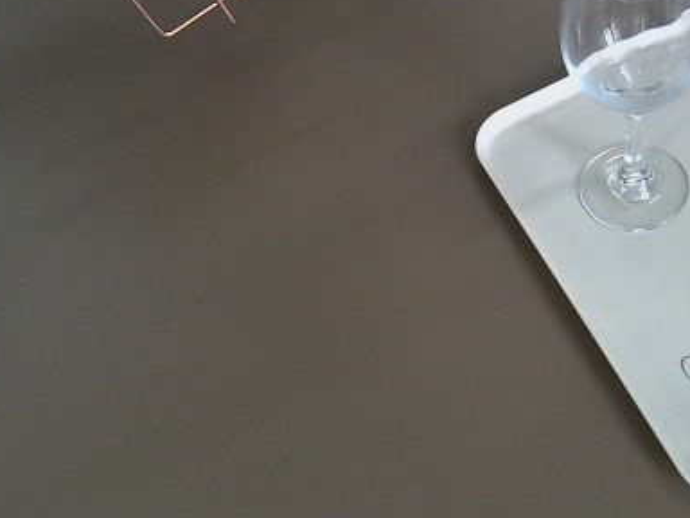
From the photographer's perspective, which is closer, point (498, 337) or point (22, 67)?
point (498, 337)

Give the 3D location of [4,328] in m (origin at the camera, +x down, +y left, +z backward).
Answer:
(0.049, 0.245, -0.625)

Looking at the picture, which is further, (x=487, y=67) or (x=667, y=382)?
(x=487, y=67)

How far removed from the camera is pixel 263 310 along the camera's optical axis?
1.871ft

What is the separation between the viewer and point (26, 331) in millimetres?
618

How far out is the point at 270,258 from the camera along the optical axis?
1.940 feet

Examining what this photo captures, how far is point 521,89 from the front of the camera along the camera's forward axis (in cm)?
60.7

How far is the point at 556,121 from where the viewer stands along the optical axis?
1.906ft

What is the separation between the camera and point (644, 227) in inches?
20.38

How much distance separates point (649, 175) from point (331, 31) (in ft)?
0.986

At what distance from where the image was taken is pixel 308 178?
2.029ft

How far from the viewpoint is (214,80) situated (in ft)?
2.303

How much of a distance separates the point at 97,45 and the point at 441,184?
1.229ft

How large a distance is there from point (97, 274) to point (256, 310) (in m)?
0.135

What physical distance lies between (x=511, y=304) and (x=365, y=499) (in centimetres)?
14.6

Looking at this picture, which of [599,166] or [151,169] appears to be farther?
[151,169]

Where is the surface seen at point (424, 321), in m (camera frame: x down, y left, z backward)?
(0.039, -0.051, -0.532)

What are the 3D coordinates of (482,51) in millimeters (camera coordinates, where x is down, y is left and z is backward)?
(-163, -108, -637)

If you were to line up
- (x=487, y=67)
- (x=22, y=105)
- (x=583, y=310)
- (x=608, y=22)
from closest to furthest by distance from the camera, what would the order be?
(x=608, y=22) → (x=583, y=310) → (x=487, y=67) → (x=22, y=105)

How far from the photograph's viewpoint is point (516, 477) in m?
0.466

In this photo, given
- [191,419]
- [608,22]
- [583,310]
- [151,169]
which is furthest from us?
[151,169]

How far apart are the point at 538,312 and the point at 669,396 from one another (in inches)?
3.61

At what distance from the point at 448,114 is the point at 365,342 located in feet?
0.623
